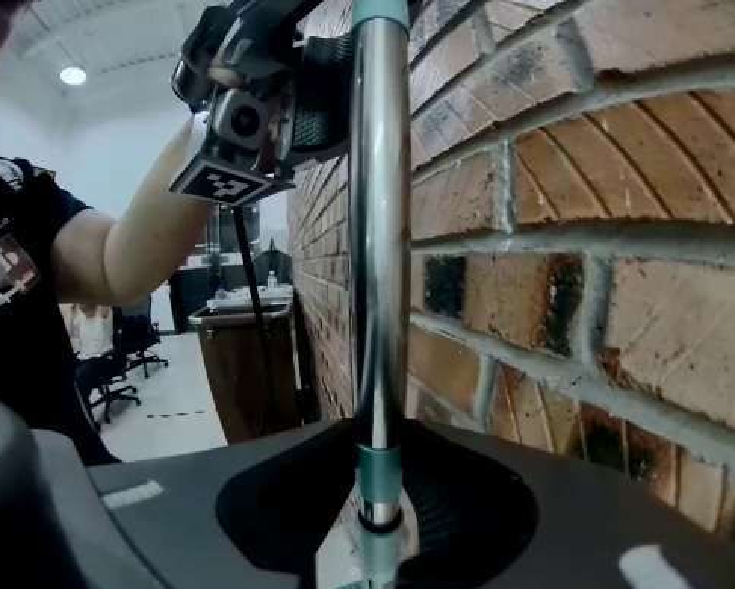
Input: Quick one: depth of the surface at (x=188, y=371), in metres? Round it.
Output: The surface at (x=188, y=371) lies at roughly 2.36 m from the camera.
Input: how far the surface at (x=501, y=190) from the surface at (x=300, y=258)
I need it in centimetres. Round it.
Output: The direct distance between the surface at (x=501, y=190) and the surface at (x=300, y=258) works out to 129 cm.
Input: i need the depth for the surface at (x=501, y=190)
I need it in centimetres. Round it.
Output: Measured from the camera, the surface at (x=501, y=190) is 11 cm away.
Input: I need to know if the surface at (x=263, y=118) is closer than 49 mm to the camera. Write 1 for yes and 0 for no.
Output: 0
